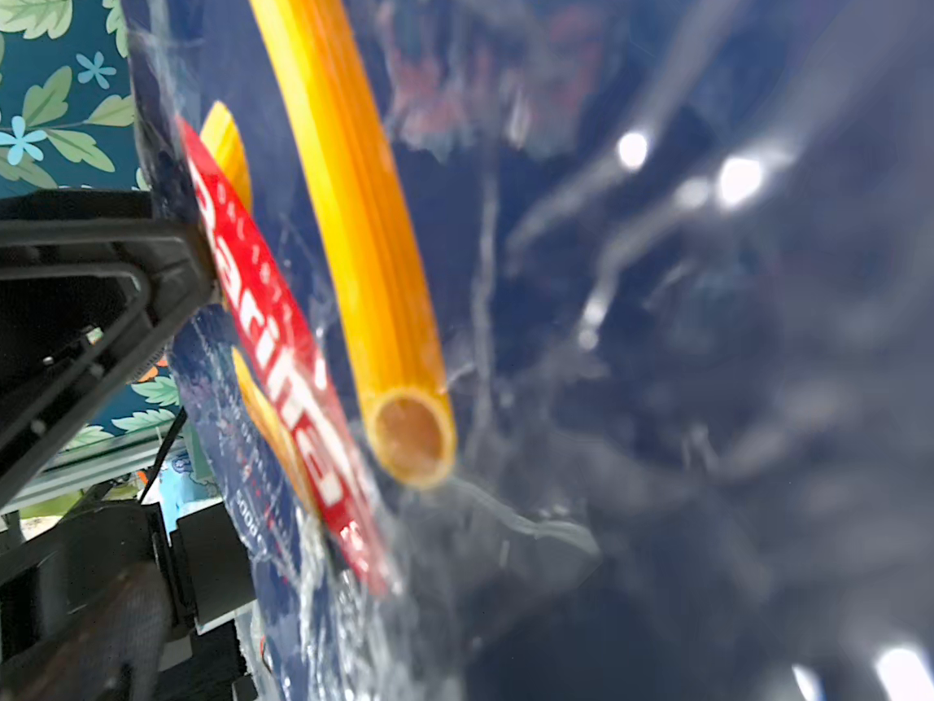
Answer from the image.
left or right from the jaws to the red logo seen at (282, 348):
left
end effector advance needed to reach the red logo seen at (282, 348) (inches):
0.3
